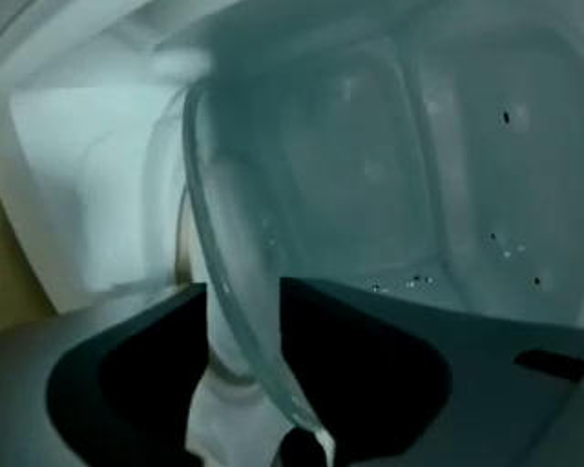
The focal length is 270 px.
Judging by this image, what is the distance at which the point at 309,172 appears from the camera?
29.6 centimetres

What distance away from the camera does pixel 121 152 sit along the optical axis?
0.309 feet

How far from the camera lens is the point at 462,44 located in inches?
5.95

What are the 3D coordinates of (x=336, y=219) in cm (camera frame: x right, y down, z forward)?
(5.1, -1.5, 32.2)

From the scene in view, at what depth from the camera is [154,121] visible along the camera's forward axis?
0.368 feet

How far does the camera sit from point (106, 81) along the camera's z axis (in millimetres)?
74

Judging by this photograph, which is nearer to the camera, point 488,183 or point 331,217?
point 488,183

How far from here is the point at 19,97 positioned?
46 mm

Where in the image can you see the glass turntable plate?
[210, 228]

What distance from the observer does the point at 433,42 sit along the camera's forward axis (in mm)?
182

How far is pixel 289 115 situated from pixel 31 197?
24.9cm

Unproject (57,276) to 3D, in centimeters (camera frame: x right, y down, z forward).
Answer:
(-7.7, 2.0, 7.6)

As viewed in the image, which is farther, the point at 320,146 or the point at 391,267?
the point at 391,267

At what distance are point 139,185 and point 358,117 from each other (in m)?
0.23

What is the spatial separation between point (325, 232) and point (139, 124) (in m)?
0.25

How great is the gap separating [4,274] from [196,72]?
140 millimetres

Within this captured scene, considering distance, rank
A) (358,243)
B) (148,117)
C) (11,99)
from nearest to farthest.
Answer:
1. (11,99)
2. (148,117)
3. (358,243)

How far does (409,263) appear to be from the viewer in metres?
0.35
